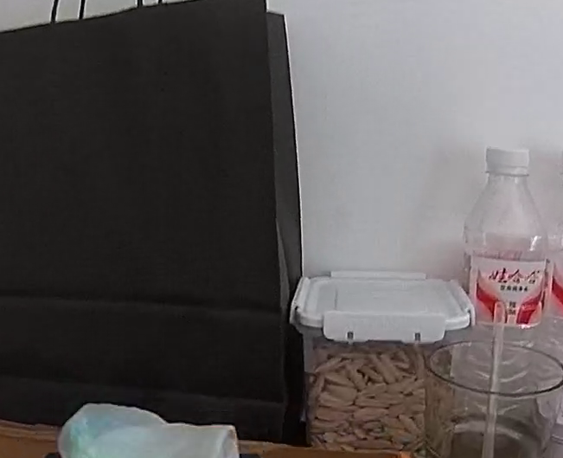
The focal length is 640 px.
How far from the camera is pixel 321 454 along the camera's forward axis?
13.00 inches

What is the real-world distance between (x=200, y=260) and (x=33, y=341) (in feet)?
0.476

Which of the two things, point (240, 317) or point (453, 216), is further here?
point (453, 216)

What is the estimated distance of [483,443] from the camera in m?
0.334

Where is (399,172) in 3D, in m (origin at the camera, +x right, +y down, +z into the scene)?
(0.093, -0.045, 0.499)

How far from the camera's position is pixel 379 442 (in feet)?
1.368

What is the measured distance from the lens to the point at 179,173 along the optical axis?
15.89 inches

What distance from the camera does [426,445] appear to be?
37.1 centimetres

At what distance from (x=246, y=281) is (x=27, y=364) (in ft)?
0.601

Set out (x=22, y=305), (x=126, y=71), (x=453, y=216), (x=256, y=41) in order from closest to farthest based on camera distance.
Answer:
(x=256, y=41) < (x=126, y=71) < (x=22, y=305) < (x=453, y=216)

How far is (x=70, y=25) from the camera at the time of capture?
1.358ft

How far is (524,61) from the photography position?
47.1 centimetres

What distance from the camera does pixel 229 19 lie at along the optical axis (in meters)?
0.380

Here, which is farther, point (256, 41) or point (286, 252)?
point (286, 252)

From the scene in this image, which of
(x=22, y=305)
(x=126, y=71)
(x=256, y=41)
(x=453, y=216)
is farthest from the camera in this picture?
(x=453, y=216)

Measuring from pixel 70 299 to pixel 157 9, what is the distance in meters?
0.208

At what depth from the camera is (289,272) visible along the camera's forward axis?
42.0cm

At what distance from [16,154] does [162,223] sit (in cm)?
12.1

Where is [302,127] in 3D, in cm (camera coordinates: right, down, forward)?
(1.8, -7.9, 50.3)

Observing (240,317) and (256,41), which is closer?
(256,41)

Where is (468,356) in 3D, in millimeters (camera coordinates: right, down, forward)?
(120, 76, 391)

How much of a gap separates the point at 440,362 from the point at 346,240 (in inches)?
5.78

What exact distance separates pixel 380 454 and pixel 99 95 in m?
0.284
